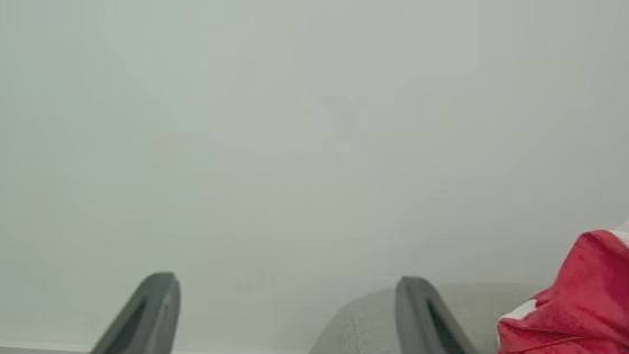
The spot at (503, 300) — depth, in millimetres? It's about 444 millimetres away.
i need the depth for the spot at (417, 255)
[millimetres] The spot at (417, 255) sits about 738 millimetres away.
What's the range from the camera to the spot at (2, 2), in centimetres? The spot at (2, 2) sits about 61.2 centimetres away.
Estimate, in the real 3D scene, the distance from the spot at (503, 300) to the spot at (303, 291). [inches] Roughly 13.9 inches in a straight line.
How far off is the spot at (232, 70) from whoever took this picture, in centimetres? The camera is 64.8 centimetres from the spot at (232, 70).
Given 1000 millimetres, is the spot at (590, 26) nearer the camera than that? yep
